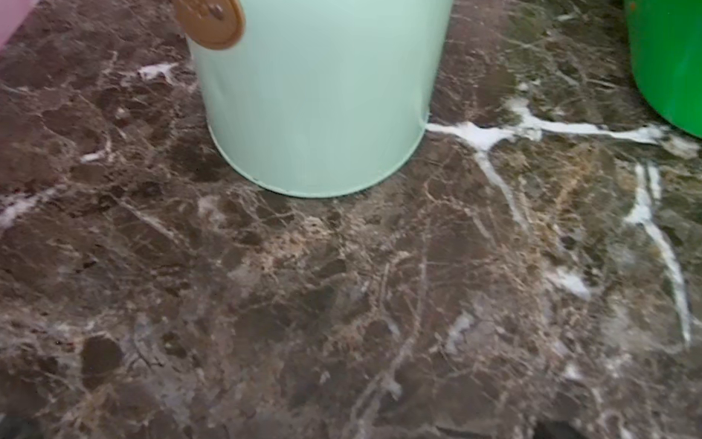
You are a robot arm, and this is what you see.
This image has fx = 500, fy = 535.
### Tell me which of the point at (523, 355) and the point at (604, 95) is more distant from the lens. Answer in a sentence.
Between the point at (523, 355) and the point at (604, 95), the greater distance from the camera belongs to the point at (604, 95).

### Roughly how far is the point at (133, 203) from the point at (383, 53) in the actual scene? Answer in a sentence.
The estimated distance from the point at (383, 53) to the point at (133, 203) is 12.4cm.

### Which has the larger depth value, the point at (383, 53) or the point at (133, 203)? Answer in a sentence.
Comparing the point at (383, 53) with the point at (133, 203), the object at greater depth is the point at (133, 203).

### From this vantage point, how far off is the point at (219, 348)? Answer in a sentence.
The estimated depth of the point at (219, 348) from the camera is 18.1cm.

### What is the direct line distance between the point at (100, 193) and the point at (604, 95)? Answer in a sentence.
The point at (604, 95) lies at a distance from the point at (100, 193) of about 23.3cm.

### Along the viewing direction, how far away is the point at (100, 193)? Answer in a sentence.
Measured from the camera, the point at (100, 193) is 20.9cm away.

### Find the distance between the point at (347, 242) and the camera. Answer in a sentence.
The point at (347, 242) has a depth from the camera of 20.2cm.

